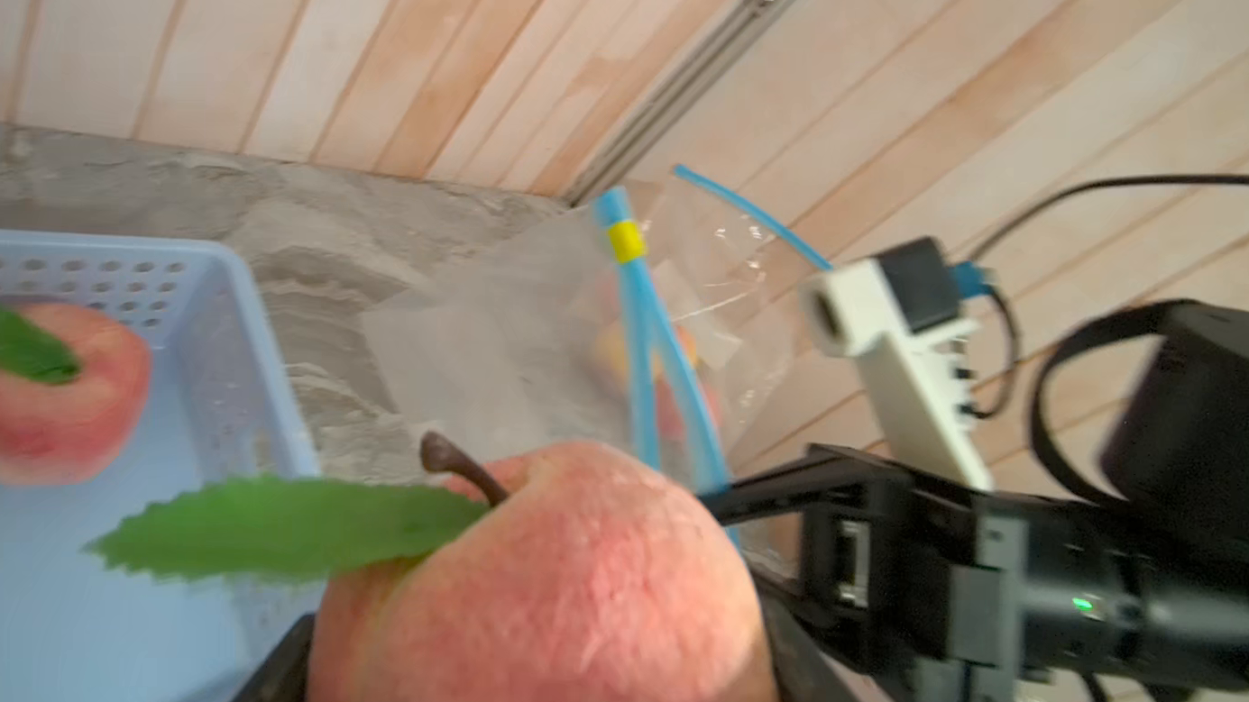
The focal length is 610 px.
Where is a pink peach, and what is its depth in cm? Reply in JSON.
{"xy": [538, 633], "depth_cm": 6.9}
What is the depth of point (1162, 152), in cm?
52.8
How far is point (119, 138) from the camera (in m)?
0.42
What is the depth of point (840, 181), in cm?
67.1
